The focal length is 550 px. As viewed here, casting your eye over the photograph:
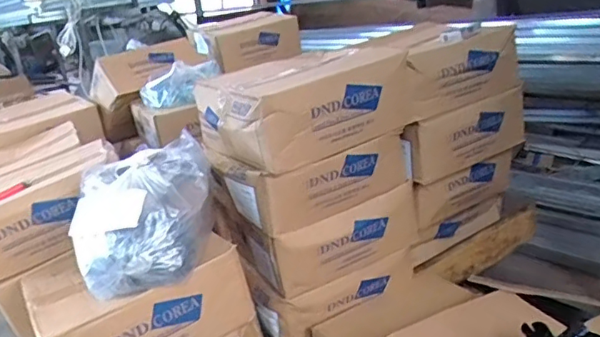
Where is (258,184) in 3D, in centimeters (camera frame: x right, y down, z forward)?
(-7.0, 2.8, 93.6)

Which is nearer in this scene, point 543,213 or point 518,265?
point 518,265

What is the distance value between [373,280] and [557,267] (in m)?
0.677

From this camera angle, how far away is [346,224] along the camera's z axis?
1003mm

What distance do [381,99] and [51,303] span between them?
0.661 meters

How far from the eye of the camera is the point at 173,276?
2.749 ft

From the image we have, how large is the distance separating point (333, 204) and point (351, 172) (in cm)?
6.7

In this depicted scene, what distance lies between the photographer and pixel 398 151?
107.3cm

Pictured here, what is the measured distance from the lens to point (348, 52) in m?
1.126

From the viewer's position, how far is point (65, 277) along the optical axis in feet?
3.151

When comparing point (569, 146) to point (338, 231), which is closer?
point (338, 231)

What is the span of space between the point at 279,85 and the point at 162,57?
732 millimetres

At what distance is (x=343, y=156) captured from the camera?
3.171 feet

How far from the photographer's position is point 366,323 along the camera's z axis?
1042 mm

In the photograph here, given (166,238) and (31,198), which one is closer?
(166,238)

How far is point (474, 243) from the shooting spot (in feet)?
4.360

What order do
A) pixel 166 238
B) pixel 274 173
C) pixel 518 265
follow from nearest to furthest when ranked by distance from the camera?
pixel 166 238 → pixel 274 173 → pixel 518 265

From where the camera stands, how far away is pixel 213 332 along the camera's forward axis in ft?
3.004

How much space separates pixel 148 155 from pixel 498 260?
0.917 meters

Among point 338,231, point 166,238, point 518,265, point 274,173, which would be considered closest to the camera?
point 166,238

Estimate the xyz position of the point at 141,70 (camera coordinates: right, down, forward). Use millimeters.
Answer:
(-502, -310, 1726)

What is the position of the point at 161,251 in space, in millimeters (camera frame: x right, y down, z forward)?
(-207, 124, 817)

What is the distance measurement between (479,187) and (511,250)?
0.307 m
